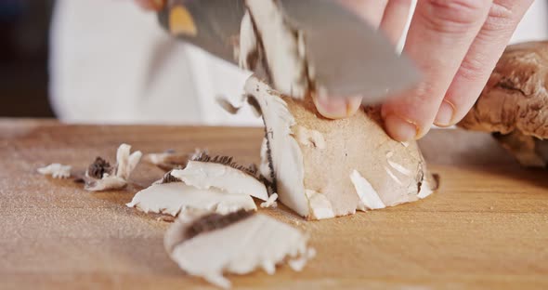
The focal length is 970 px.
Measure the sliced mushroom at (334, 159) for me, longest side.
~7.0 cm
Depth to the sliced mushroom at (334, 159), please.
~32.2 cm
